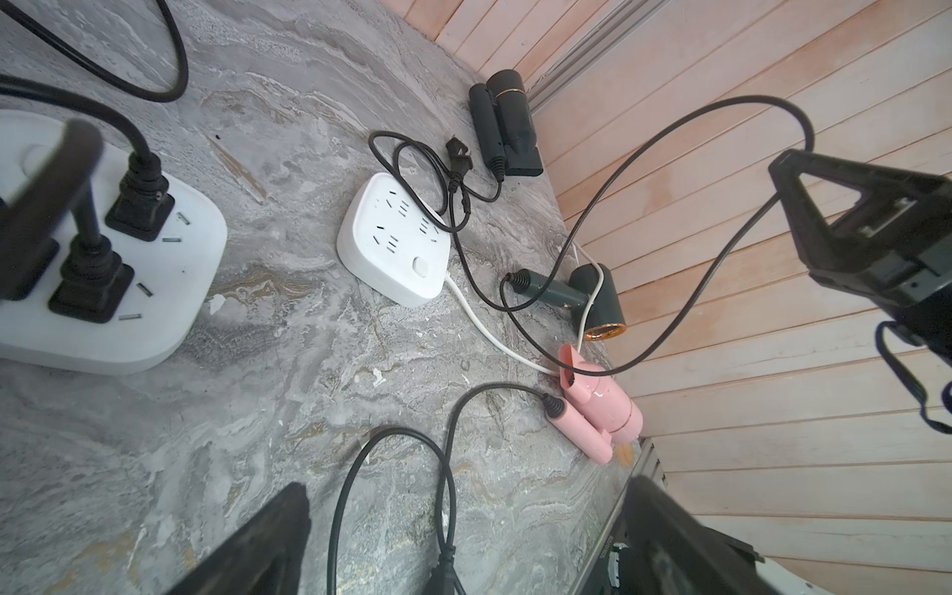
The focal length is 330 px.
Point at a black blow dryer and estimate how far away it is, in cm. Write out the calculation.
Pixel: (497, 100)
Endpoints: (492, 76), (516, 175)
Apparent size = sqrt((516 - 492)^2 + (175 - 76)^2) = 102 px
Physical size ≈ 15.7 cm
Depth = focal length * physical size / apparent size = 330 * 15.7 / 102 = 50.8 cm
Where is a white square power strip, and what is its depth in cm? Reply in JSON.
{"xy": [391, 244], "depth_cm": 27.6}
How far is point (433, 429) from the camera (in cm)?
28.8
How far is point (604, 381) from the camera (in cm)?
43.9
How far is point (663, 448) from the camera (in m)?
0.670
